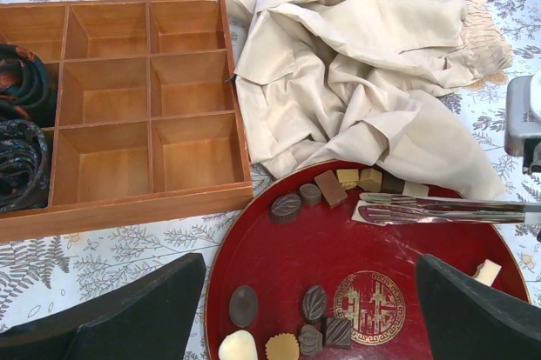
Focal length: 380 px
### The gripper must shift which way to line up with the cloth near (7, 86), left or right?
left

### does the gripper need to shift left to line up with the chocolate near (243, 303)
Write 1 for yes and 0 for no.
1

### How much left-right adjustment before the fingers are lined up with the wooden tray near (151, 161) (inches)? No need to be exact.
left 6 inches

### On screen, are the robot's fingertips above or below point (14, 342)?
above

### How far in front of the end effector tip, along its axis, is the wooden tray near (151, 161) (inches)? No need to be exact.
7 inches

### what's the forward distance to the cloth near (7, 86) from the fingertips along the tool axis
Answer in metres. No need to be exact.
0.22 metres

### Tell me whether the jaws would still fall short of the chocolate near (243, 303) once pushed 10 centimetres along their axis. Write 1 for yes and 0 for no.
0

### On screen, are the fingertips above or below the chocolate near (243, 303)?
above

